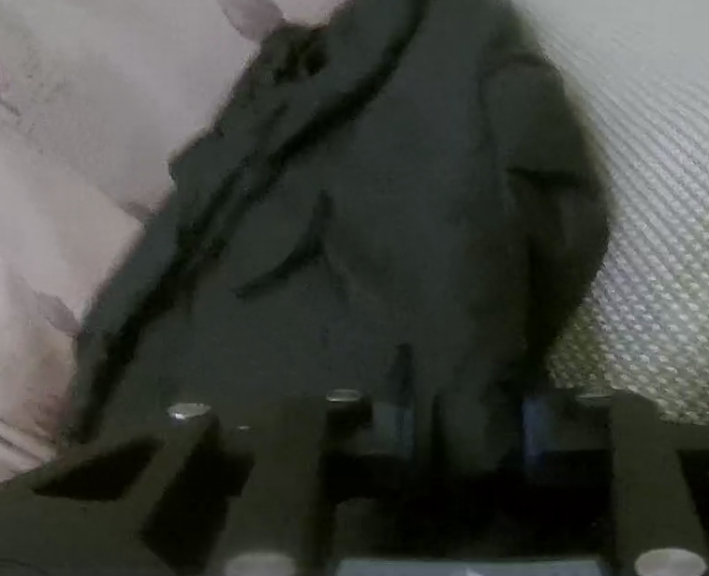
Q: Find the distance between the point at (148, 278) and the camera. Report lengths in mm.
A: 503 millimeters
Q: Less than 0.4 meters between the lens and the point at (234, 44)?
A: no
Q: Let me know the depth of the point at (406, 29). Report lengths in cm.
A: 36.9 centimeters
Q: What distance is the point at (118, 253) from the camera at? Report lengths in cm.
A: 88.8 centimeters
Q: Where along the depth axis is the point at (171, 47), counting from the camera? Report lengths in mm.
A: 721 millimeters
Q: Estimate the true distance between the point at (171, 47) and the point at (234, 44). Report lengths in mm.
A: 72 millimeters
